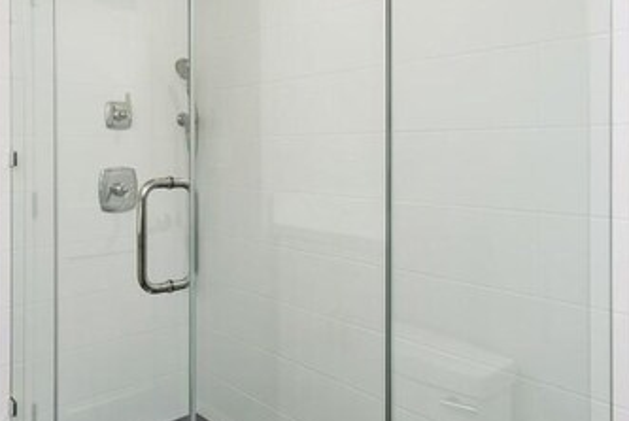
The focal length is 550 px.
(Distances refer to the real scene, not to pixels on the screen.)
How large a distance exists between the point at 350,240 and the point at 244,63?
0.51 metres

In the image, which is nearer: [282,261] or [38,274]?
[282,261]

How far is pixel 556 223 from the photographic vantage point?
4.35 feet

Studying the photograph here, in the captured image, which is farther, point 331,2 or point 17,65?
point 17,65

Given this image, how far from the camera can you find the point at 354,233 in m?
1.35

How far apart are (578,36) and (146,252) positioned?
3.83ft

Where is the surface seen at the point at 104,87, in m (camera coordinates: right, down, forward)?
(-0.65, -0.38, 1.59)

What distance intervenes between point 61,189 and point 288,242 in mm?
876

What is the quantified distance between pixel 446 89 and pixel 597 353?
67cm

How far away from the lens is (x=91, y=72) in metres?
1.63

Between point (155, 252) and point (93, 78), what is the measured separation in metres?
0.61

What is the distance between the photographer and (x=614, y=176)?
1285 millimetres

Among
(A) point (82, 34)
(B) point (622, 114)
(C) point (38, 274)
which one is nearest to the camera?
(B) point (622, 114)

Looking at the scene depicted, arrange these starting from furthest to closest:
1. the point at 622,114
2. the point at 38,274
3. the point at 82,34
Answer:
the point at 38,274 → the point at 82,34 → the point at 622,114

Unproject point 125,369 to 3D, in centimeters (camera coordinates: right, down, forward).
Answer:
(-58, 48, 169)

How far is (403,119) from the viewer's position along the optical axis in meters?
1.22

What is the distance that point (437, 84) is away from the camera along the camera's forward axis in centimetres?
132

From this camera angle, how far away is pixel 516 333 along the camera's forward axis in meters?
1.38

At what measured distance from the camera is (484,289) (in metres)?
1.40

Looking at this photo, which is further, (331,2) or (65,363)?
(65,363)

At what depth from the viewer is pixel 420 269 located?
4.28 ft

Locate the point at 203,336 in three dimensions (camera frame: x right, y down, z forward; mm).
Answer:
(-276, 302, 1351)

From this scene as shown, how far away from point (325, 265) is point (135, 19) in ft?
2.84
